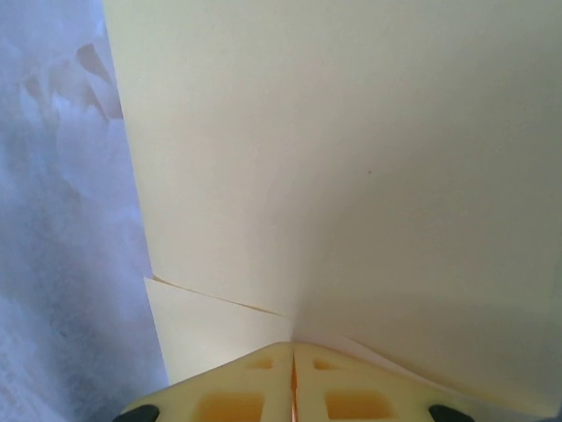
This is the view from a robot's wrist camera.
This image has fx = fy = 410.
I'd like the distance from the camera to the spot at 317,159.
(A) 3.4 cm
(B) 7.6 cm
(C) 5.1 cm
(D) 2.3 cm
B
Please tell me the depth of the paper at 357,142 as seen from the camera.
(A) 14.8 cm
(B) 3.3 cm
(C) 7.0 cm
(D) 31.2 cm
C
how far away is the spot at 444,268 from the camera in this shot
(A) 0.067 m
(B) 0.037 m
A
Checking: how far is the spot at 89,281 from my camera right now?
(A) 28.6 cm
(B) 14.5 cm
B
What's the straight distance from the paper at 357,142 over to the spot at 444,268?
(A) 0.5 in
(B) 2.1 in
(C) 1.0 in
C
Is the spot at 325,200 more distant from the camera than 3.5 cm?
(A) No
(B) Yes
B
